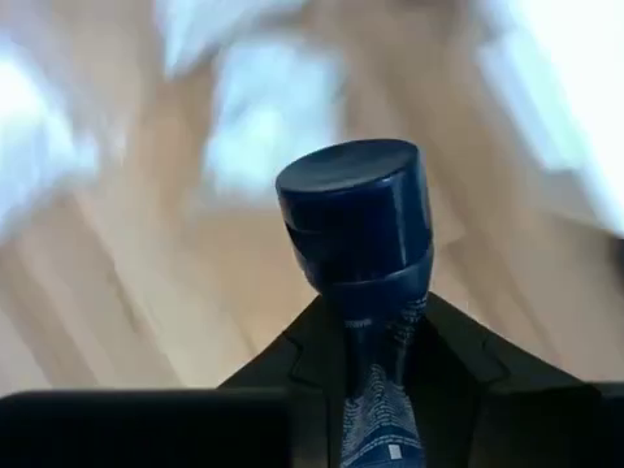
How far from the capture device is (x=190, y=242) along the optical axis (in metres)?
0.242

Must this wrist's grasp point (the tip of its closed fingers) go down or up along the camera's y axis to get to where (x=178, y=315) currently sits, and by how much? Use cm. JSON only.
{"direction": "down", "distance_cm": 2.8}

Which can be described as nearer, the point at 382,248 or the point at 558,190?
the point at 382,248

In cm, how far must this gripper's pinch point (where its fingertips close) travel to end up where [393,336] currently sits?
2.4

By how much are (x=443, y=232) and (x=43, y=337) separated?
0.779ft

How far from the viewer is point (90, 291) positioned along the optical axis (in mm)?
251

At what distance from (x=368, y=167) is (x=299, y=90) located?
135mm

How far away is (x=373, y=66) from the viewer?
0.735 feet

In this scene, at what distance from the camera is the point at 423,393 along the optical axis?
0.082 meters

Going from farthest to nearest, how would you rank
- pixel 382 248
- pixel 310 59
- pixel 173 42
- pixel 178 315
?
pixel 178 315, pixel 173 42, pixel 310 59, pixel 382 248

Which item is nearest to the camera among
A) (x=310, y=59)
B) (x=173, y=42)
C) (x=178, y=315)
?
(x=310, y=59)

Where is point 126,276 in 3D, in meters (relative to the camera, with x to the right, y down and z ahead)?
(-0.105, 0.024, 0.248)

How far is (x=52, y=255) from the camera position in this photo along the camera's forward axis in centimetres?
25.2

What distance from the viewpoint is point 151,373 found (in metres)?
0.249

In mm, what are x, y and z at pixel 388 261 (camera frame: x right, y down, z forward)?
(14, 5, 79)

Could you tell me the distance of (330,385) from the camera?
0.203ft

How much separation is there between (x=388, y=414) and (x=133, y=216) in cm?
20.3

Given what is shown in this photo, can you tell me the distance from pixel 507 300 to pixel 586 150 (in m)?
0.089

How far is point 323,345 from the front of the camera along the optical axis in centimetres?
7.1

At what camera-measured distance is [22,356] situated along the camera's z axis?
0.258 m

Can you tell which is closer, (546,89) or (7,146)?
(546,89)

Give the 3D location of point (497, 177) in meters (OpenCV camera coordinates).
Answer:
(0.099, -0.030, 0.219)

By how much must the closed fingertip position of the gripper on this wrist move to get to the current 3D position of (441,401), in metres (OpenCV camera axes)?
(0.004, 0.011, -0.035)

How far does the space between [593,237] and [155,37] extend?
10.29 inches

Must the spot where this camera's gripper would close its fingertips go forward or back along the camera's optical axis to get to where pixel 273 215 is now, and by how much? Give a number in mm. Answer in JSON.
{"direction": "forward", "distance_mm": 127}

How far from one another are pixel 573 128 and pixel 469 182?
0.196 ft

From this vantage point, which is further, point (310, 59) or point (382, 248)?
point (310, 59)
